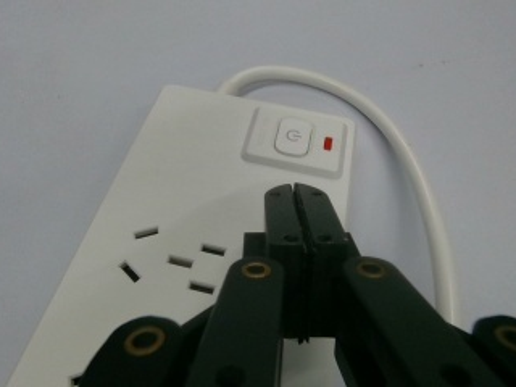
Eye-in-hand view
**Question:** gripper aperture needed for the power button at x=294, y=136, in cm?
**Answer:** 1.2 cm

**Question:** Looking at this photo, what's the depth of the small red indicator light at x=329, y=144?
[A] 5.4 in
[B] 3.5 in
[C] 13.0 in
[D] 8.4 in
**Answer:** [A]

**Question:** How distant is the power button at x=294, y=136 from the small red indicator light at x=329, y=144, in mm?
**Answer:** 14 mm

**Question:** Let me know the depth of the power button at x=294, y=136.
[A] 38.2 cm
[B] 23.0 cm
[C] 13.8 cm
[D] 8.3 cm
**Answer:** [C]

